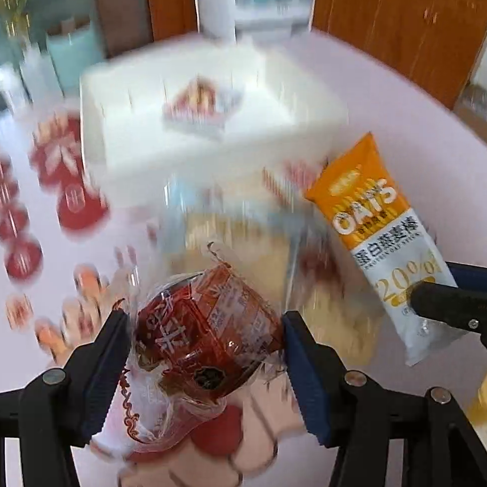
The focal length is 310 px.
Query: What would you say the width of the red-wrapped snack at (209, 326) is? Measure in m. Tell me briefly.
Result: The red-wrapped snack at (209, 326) is roughly 0.047 m across.
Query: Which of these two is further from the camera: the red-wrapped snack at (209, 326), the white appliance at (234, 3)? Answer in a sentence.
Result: Depth comparison of the red-wrapped snack at (209, 326) and the white appliance at (234, 3): the farther is the white appliance.
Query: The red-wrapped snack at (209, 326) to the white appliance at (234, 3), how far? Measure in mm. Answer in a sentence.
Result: The real-world distance between the red-wrapped snack at (209, 326) and the white appliance at (234, 3) is approximately 626 mm.
